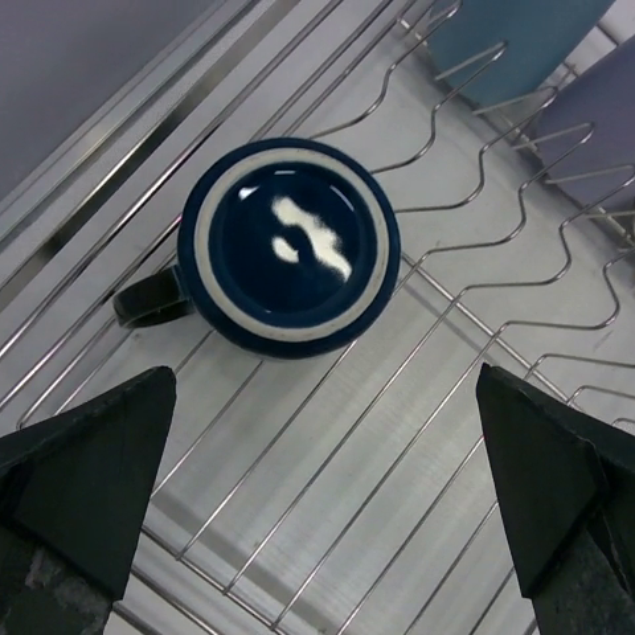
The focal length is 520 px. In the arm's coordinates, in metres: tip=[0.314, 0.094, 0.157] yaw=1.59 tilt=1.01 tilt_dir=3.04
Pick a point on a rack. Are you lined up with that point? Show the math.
Rack: pixel (324, 499)
Where the gripper would land, going straight down: (282, 403)
Gap right in the picture ≈ 0.025 m
Gap up in the picture ≈ -0.052 m
Picture right, in the arm's axes = (cos(yaw), sin(yaw)) = (cos(1.59), sin(1.59)) = (-0.019, 1.000)
Picture up, in the arm's axes = (-sin(yaw), cos(yaw)) = (-1.000, -0.019)
Move = gap right · picture right + gap up · picture up = 0.025 · (-0.019, 1.000) + (-0.052) · (-1.000, -0.019) = (0.052, 0.026) m
Target = tip + move = (0.314, 0.094) + (0.052, 0.026) = (0.366, 0.120) m
Length of the move = √(0.052² + 0.026²) = 0.058 m
Lined up (within 0.02 m)? 0.058 ≥ 0.02, so no
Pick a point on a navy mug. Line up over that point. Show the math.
Navy mug: pixel (286, 265)
Where the gripper would land, going straight down: (282, 403)
Gap right in the picture ≈ -0.008 m
Gap up in the picture ≈ 0.049 m
Picture right, in the arm's axes = (cos(yaw), sin(yaw)) = (cos(1.59), sin(1.59)) = (-0.019, 1.000)
Picture up, in the arm's axes = (-sin(yaw), cos(yaw)) = (-1.000, -0.019)
Move = gap right · picture right + gap up · picture up = -0.008 · (-0.019, 1.000) + 0.049 · (-1.000, -0.019) = (-0.049, -0.009) m
Target = tip + move = (0.314, 0.094) + (-0.049, -0.009) = (0.265, 0.085) m
Length of the move = √((-0.049)² + (-0.009)²) = 0.050 m
Lined up already (within 0.02 m)? 0.050 ≥ 0.02, so no
